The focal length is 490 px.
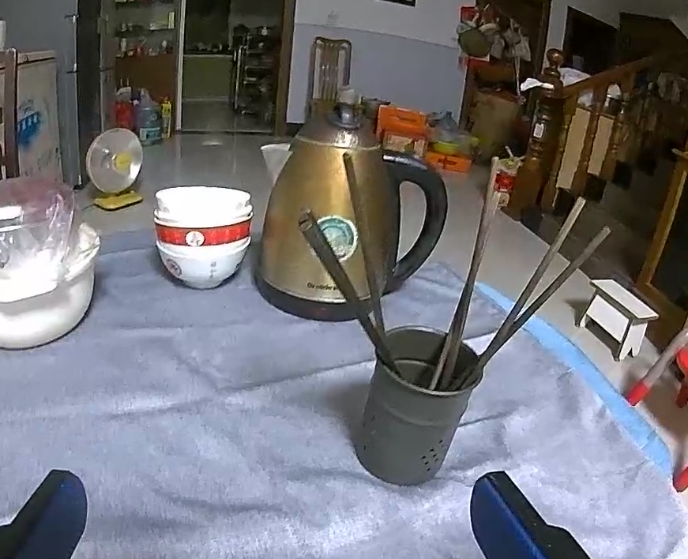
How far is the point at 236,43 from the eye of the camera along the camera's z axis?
176.49 inches

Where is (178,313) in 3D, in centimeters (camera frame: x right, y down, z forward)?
(-18.6, 3.6, 52.6)

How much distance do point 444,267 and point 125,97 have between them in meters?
3.888

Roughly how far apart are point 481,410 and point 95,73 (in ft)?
10.751

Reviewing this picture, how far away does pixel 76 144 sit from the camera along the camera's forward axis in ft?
8.053

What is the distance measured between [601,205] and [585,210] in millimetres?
149

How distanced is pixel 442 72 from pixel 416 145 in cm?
113.2

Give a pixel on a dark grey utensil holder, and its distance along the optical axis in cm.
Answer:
(414, 410), 32.1 cm

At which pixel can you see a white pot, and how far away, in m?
[19,303], 0.383 m

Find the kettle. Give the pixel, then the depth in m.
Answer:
[339,216], 0.510 m

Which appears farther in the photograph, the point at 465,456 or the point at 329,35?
the point at 329,35

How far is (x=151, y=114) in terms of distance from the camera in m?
3.753

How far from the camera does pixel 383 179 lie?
0.531m

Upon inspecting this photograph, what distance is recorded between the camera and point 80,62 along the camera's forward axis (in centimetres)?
235.9

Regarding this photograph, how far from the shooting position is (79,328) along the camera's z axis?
47.2 cm

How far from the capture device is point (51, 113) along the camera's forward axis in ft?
6.807

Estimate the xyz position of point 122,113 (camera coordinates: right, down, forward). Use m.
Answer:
(-1.813, -1.469, 3.654)

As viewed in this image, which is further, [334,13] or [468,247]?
[334,13]

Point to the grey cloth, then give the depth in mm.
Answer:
[197, 429], 373 mm

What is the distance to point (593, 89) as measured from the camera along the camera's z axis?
2.818 m

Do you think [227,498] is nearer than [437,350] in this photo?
Yes

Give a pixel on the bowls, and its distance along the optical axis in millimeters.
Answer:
(204, 244), 526 millimeters
